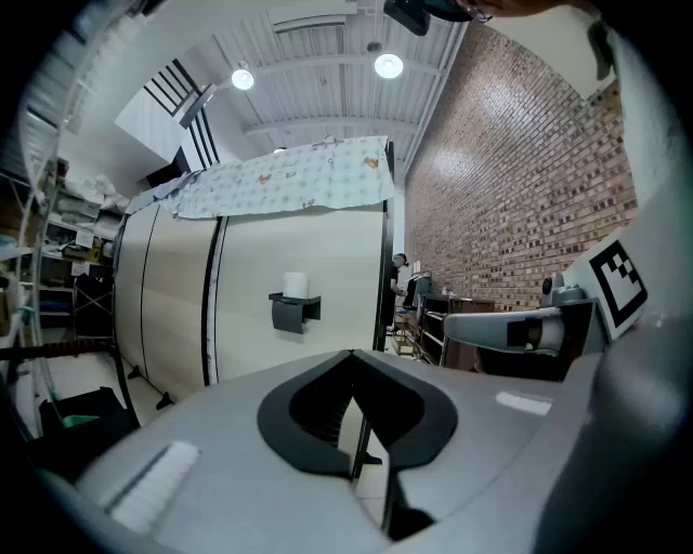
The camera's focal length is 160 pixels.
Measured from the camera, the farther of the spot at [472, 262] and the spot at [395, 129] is the spot at [395, 129].
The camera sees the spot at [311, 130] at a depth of 3.65 meters.
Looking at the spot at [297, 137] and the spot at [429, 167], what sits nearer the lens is the spot at [429, 167].
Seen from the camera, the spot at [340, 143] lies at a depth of 0.69 meters.
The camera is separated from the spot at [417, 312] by 2.70 meters.
